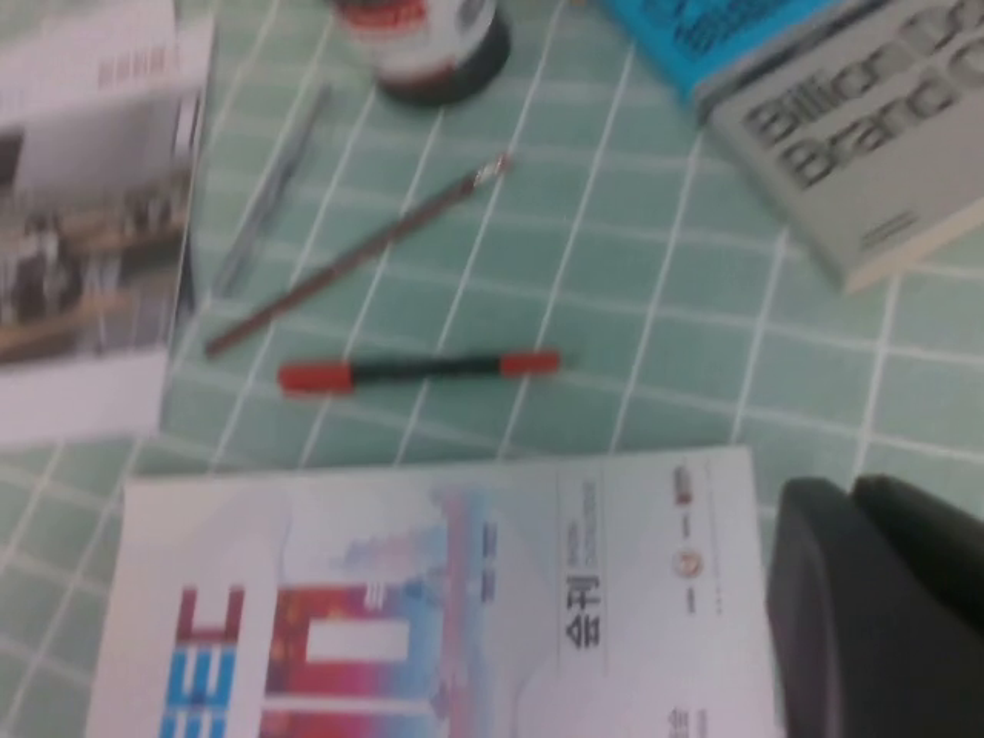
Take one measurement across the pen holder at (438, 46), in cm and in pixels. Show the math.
Physical size ≈ 8.5 cm
Opposite edges: (362, 53), (509, 53)
Size in the image = 509 − 362 = 147 px
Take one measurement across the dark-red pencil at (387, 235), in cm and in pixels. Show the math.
Physical size ≈ 19.6 cm
Opposite edges: (206, 352), (509, 158)
Size in the image = √((509 − 206)² + (352 − 158)²) = 360 px
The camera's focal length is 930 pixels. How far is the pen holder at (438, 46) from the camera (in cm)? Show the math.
Depth = focal length × physical size ÷ size in the image = 930 × 8.5 ÷ 147 = 53.8 cm
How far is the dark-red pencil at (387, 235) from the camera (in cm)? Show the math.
Depth = focal length × physical size ÷ size in the image = 930 × 19.6 ÷ 360 = 50.6 cm
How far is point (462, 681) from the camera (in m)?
0.377
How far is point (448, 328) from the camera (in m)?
0.467
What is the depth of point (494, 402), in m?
0.440
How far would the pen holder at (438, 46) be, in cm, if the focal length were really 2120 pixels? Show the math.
Depth = focal length × physical size ÷ size in the image = 2120 × 8.5 ÷ 147 = 122.6 cm
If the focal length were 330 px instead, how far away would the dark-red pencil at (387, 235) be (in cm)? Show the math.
Depth = focal length × physical size ÷ size in the image = 330 × 19.6 ÷ 360 = 18.0 cm
